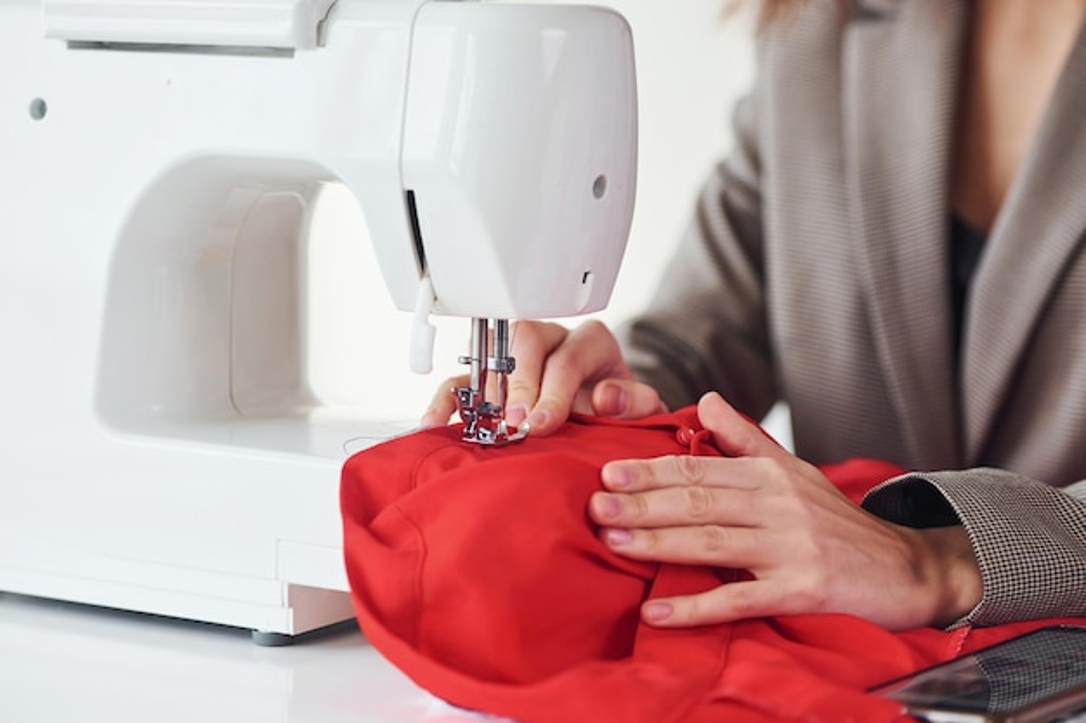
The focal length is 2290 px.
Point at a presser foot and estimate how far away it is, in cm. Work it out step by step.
Position in the image: (486, 423)
Endpoints: (457, 396), (519, 441)
Apparent size = √((519 - 457)² + (441 - 396)²) = 77 px
Actual size ≈ 3.0 cm
Depth = focal length × actual size / apparent size = 2290 × 3.0 / 77 = 89.2 cm
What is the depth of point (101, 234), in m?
0.944
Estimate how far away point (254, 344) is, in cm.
100.4
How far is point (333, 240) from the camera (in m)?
1.061
